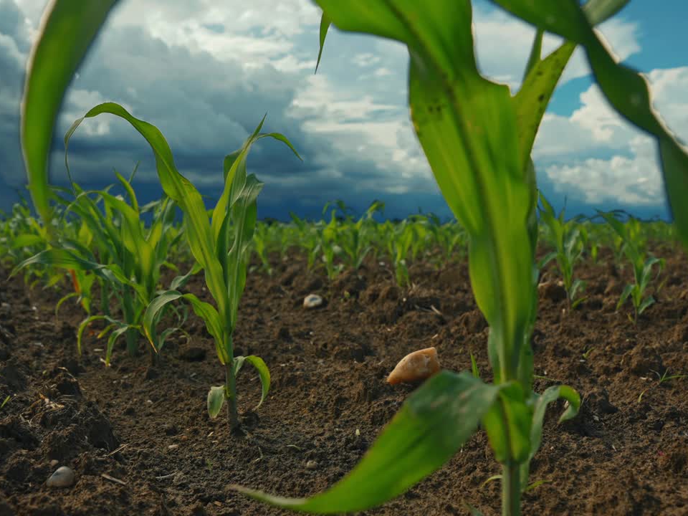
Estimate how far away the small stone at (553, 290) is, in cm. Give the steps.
Edges: (538, 291), (565, 292)
True span ≈ 15.1 cm
Apparent span = √((565 − 538)² + (292 − 291)²) = 27 px
Focal length ≈ 570 px
Depth = focal length × true span / apparent span = 570 × 15.1 / 27 = 318.8 cm
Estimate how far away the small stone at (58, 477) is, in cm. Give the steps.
Edges: (46, 480), (75, 480)
True span ≈ 6.9 cm
Apparent span = 75 − 46 = 29 px
Depth = focal length × true span / apparent span = 570 × 6.9 / 29 = 135.6 cm
